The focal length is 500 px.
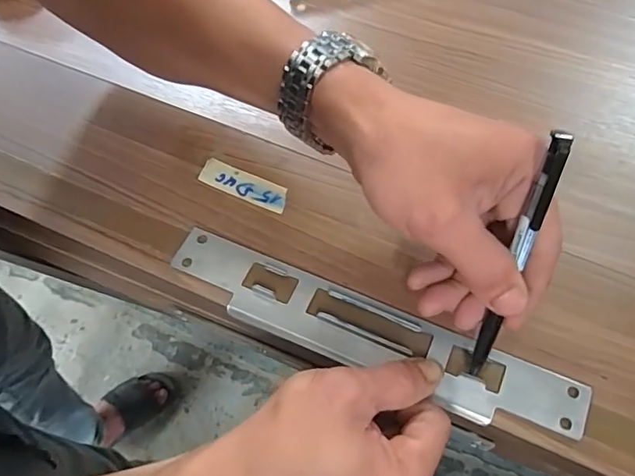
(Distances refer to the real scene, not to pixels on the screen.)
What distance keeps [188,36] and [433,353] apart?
0.22 m

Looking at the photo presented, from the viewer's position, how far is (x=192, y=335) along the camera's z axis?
129.1 cm

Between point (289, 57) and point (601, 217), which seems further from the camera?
point (601, 217)

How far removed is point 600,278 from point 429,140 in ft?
0.54

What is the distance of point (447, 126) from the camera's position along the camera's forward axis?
0.718ft

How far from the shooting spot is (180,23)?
0.888 feet

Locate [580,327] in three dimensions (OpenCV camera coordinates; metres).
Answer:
(0.157, 0.053, 0.284)

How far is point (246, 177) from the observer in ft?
1.14

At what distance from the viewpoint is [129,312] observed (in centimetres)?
132.3

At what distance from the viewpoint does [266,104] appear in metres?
0.28

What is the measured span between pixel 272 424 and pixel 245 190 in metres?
0.17

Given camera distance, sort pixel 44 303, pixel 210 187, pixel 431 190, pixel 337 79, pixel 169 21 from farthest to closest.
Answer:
pixel 44 303
pixel 210 187
pixel 169 21
pixel 337 79
pixel 431 190

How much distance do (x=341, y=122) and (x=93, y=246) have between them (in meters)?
0.19

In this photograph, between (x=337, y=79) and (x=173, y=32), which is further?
(x=173, y=32)

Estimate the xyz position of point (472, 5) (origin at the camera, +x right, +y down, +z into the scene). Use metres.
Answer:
(0.154, -0.231, 0.483)

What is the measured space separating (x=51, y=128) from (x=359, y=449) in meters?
0.32

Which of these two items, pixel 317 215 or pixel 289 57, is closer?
pixel 289 57

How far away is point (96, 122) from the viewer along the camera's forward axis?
375 millimetres

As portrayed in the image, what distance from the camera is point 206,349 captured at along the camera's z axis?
50.31 inches

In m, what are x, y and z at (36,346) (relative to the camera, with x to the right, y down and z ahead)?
(-0.434, 0.168, 0.810)

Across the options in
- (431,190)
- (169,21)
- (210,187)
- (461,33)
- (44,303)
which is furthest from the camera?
(44,303)

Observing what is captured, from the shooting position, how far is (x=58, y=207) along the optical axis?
13.48 inches

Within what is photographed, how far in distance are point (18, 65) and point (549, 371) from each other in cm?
44.7
